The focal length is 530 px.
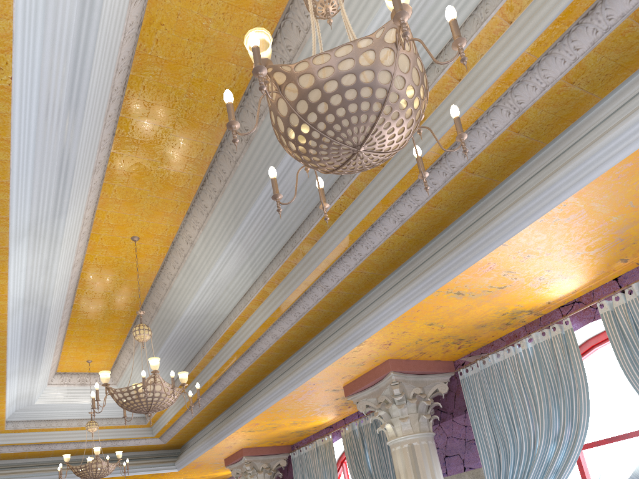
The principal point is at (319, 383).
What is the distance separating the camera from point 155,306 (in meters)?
7.42

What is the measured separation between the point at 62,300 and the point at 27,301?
0.59 meters

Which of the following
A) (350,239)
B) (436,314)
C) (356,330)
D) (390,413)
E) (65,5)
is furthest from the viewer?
(390,413)

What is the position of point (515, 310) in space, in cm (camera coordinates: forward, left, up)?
(550, -202, 75)

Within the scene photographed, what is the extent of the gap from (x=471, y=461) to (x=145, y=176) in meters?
4.90

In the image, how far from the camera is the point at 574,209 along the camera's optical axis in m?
3.75

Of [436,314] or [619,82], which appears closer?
[619,82]

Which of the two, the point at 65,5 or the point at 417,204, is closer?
the point at 65,5

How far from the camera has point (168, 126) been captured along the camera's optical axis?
462cm

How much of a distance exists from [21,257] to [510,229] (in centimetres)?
443

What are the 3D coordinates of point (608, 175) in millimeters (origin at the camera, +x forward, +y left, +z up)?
(3426, -1854, 1331)

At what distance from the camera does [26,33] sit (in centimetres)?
304

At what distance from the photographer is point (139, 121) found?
453 centimetres

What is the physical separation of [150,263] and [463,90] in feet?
14.4

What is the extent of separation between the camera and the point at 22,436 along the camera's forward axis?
9778 mm

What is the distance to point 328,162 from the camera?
2.36m

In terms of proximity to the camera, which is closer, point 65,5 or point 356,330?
point 65,5

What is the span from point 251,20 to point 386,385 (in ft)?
13.2

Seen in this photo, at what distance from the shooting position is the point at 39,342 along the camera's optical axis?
7151 millimetres

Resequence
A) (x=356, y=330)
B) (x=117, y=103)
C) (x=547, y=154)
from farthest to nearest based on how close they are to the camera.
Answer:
(x=356, y=330), (x=117, y=103), (x=547, y=154)

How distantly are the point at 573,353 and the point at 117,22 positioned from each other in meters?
4.75

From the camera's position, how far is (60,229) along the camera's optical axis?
4.94 meters

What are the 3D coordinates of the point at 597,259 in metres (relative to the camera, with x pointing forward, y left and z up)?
(4.64, -2.41, 1.07)
